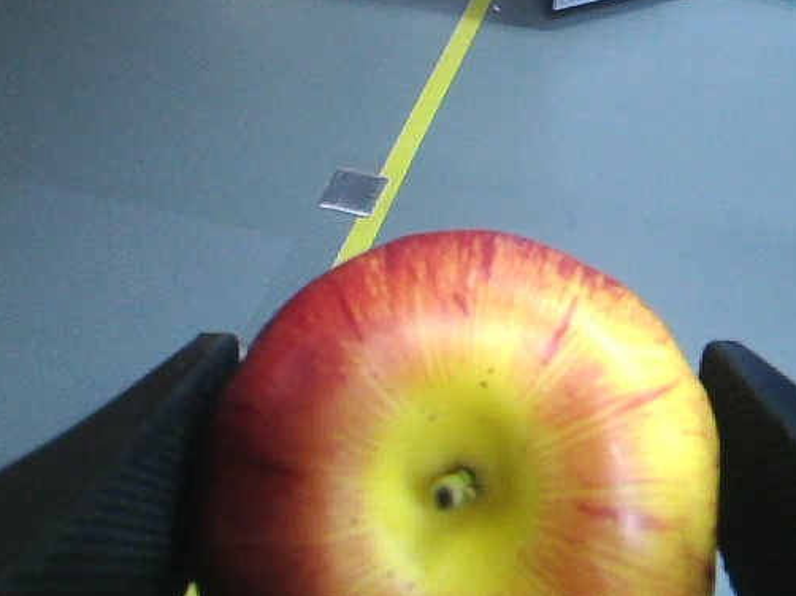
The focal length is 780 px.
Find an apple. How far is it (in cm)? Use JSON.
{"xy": [463, 422], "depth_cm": 10.1}
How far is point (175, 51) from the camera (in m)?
2.01
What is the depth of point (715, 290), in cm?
144.3
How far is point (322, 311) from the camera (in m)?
0.11
